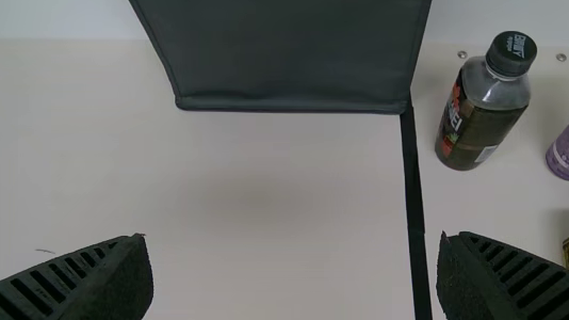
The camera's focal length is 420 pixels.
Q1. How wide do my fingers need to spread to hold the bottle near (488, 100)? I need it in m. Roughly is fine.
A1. 0.07m

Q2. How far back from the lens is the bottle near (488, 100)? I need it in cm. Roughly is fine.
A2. 40cm

